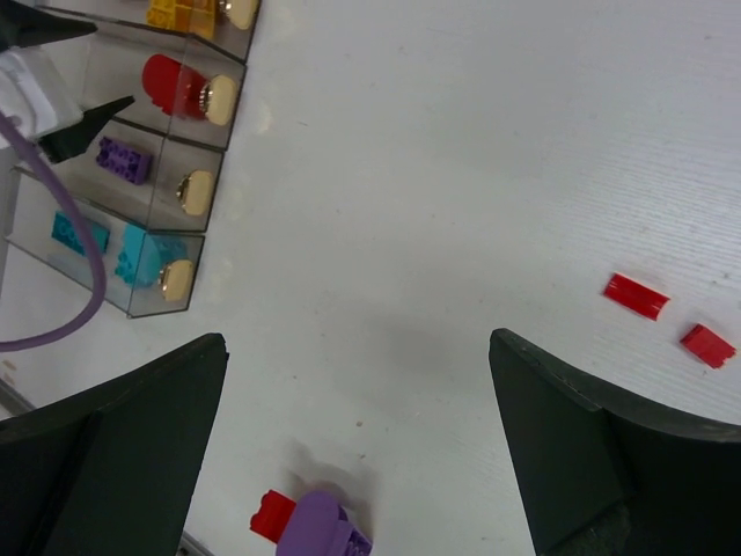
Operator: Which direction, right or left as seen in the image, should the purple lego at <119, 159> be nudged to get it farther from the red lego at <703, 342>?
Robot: left
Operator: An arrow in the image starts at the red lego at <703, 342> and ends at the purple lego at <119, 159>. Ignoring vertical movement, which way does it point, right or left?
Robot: left
